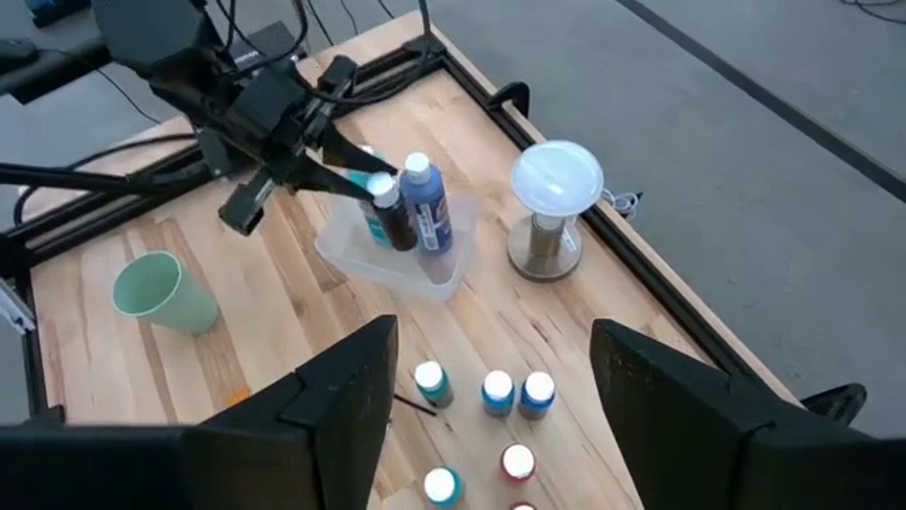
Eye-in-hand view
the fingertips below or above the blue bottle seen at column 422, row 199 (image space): below
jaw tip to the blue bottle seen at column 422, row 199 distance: 42.1 cm
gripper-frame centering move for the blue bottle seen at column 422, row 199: 4.8 cm to the left, 6.5 cm down
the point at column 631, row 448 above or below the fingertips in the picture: below
